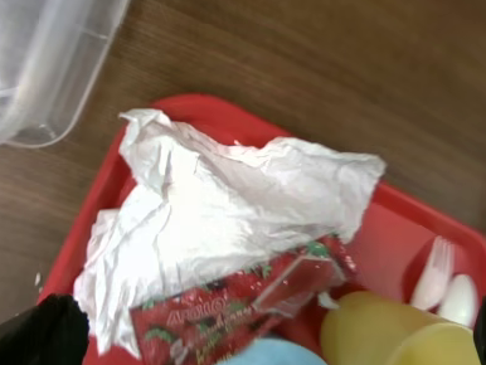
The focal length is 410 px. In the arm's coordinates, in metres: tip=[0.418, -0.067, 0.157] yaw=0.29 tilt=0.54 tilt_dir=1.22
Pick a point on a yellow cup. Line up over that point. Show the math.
Yellow cup: pixel (399, 353)
Where the gripper would land: (194, 225)
Gap right in the picture ≈ 0.093 m
Gap up in the picture ≈ -0.060 m
Picture right, in the arm's axes = (cos(yaw), sin(yaw)) = (cos(0.29), sin(0.29)) = (0.958, 0.286)
Picture up, in the arm's axes = (-sin(yaw), cos(yaw)) = (-0.286, 0.958)
Move = gap right × picture right + gap up × picture up = 0.093 × (0.958, 0.286) + (-0.060) × (-0.286, 0.958) = (0.106, -0.031) m
New position = tip + move = (0.418, -0.067) + (0.106, -0.031) = (0.524, -0.098) m
Length of the move = √(0.106² + (-0.031)²) = 0.110 m
Lined up before the move (within 0.02 m)? 0.110 ≥ 0.02, so no
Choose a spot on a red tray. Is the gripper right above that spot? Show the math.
Red tray: pixel (402, 224)
Where the gripper would land: (194, 225)
Gap right in the picture ≈ 0.153 m
Gap up in the picture ≈ -0.010 m
Picture right, in the arm's axes = (cos(yaw), sin(yaw)) = (cos(0.29), sin(0.29)) = (0.958, 0.286)
Picture up, in the arm's axes = (-sin(yaw), cos(yaw)) = (-0.286, 0.958)
Move = gap right × picture right + gap up × picture up = 0.153 × (0.958, 0.286) + (-0.010) × (-0.286, 0.958) = (0.149, 0.034) m
New position = tip + move = (0.418, -0.067) + (0.149, 0.034) = (0.567, -0.033) m
Length of the move = √(0.149² + 0.034²) = 0.153 m
Lined up (within 0.02 m)? 0.153 ≥ 0.02, so no
